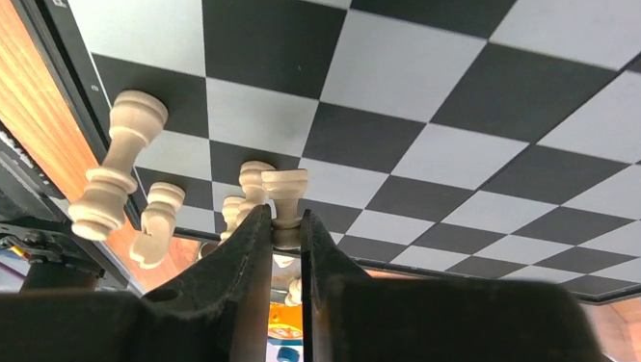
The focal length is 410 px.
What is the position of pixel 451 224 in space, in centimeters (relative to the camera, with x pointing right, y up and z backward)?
(6.2, -2.1, -20.1)

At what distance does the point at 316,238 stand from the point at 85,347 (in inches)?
3.20

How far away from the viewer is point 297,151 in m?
0.156

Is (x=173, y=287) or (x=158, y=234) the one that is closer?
(x=173, y=287)

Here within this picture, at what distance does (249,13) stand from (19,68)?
4.73 inches

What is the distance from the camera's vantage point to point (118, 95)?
13.7cm

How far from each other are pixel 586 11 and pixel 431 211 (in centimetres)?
11.1

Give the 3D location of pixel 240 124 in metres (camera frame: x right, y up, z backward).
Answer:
(-0.028, 0.020, -0.144)

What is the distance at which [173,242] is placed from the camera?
0.340 metres

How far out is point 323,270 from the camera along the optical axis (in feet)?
0.291

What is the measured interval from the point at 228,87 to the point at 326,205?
0.283 feet

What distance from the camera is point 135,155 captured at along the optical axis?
0.130 metres

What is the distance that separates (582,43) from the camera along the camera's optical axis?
0.328 feet

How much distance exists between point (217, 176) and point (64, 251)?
281 millimetres

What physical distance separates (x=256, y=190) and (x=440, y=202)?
0.079 meters

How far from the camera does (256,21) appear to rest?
10.3 centimetres

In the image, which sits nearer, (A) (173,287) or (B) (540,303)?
(B) (540,303)

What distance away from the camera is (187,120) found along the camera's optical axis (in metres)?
0.145

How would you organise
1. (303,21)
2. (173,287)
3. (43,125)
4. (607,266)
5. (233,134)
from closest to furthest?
(173,287), (303,21), (233,134), (43,125), (607,266)

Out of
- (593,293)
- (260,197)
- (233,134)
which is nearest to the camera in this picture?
(233,134)

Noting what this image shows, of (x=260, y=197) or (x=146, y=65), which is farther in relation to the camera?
(x=260, y=197)

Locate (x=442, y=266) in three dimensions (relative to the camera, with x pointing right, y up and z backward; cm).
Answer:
(7.4, -5.2, -25.7)

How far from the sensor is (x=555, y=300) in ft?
0.113
